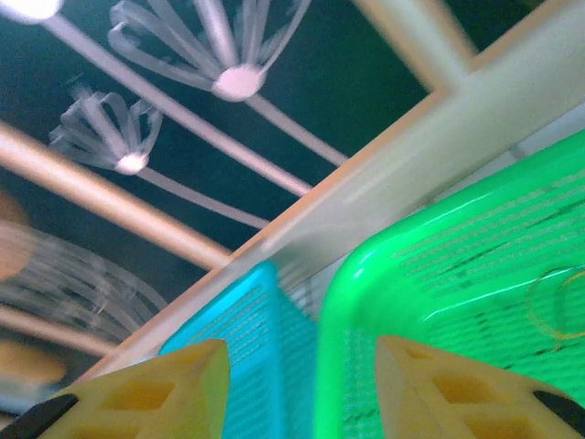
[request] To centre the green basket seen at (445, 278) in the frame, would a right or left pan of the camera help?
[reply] Right.
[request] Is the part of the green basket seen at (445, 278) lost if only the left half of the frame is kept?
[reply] Yes.
